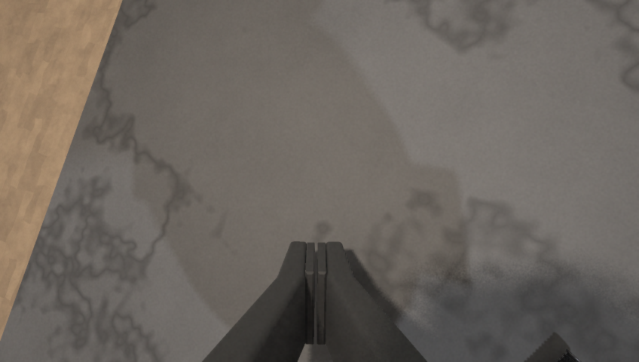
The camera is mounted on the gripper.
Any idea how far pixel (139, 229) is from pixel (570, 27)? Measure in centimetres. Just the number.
15.1
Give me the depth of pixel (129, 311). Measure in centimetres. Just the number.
13.7
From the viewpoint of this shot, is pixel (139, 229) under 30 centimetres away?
Yep.
